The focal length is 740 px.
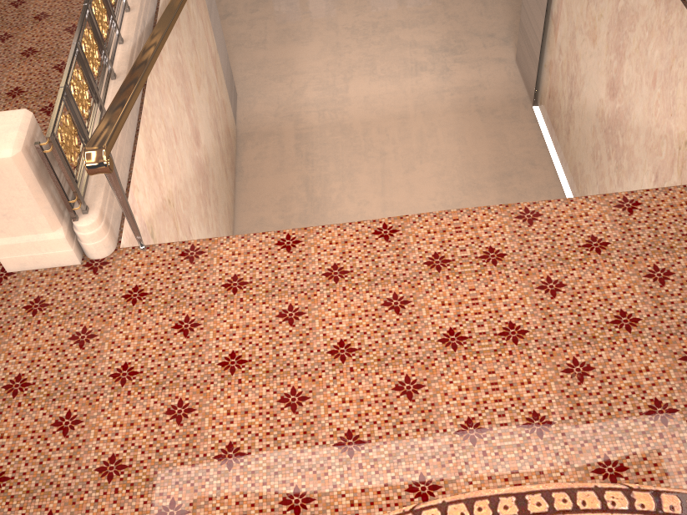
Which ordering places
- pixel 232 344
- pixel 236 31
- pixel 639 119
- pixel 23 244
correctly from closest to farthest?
pixel 232 344
pixel 23 244
pixel 639 119
pixel 236 31

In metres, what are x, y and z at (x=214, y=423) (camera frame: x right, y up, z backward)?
(-0.62, -0.80, -3.50)

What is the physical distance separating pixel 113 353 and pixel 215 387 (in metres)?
0.63

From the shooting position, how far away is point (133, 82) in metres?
4.61

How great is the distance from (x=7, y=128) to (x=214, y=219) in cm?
371

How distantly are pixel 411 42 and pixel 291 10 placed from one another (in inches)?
85.1

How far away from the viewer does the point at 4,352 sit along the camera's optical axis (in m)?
3.92

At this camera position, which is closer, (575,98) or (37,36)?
(37,36)

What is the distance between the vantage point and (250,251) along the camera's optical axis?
4286mm

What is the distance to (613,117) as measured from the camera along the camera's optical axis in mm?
7215

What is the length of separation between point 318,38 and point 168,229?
663 centimetres

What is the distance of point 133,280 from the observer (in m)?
4.21

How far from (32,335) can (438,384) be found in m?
2.22

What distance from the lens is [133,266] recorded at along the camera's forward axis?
428 centimetres

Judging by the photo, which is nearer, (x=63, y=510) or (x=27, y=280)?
(x=63, y=510)

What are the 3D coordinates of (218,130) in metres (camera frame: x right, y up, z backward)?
(-1.42, 1.43, -8.54)

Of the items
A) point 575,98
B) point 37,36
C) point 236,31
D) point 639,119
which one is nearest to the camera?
point 37,36

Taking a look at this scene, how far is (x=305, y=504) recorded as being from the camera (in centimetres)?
317

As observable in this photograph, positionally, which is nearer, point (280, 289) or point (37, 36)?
point (280, 289)

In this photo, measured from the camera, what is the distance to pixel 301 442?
11.1 ft

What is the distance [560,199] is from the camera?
171 inches

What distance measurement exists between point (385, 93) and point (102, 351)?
7.28m

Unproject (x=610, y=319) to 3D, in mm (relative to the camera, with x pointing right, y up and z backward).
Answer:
(1358, -315, -3734)
